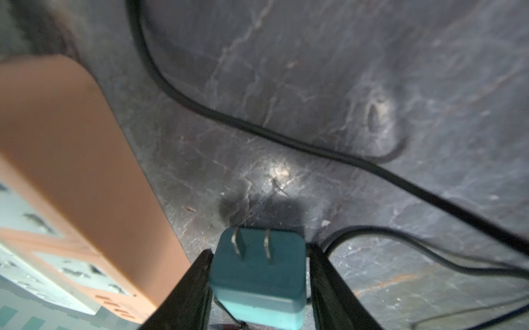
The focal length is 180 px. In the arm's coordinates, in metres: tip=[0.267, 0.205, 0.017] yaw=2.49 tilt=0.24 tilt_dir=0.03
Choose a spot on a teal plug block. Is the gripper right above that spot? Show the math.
Teal plug block: pixel (258, 281)
Going straight down, the gripper lands at: (261, 265)
Error right in the picture ~ 0.000 m
Error up in the picture ~ 0.014 m (measured in the arm's xy plane; from this camera angle, the point appears below the landing spot)
Picture right, in the arm's axes = (cos(yaw), sin(yaw)) = (cos(2.49), sin(2.49)) = (-0.795, 0.606)
Picture up, in the arm's axes = (-sin(yaw), cos(yaw)) = (-0.606, -0.795)
Move = error right * picture right + error up * picture up = 0.000 * (-0.795, 0.606) + 0.014 * (-0.606, -0.795) = (-0.008, -0.011) m
Goal = tip + move = (0.267, 0.205) + (-0.008, -0.011) = (0.259, 0.194) m
Length of the move = sqrt((-0.008)**2 + (-0.011)**2) = 0.014 m
Lined up (within 0.02 m)? 0.014 < 0.02, so yes
